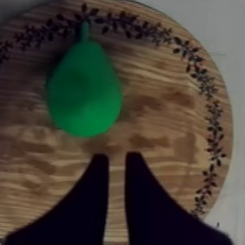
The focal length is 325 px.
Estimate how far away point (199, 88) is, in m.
0.32
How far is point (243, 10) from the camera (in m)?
0.33
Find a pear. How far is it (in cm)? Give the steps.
Location: (83, 90)
Edge pixels: (62, 129), (108, 58)
Size in the image = sqrt((108 - 62)**2 + (129 - 58)**2) = 85 px
Real size ~ 6.7 cm
Depth = focal length * real size / size in the image = 325 * 6.7 / 85 = 25.6 cm
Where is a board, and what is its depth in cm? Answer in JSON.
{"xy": [169, 120], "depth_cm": 32.5}
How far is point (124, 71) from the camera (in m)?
0.30
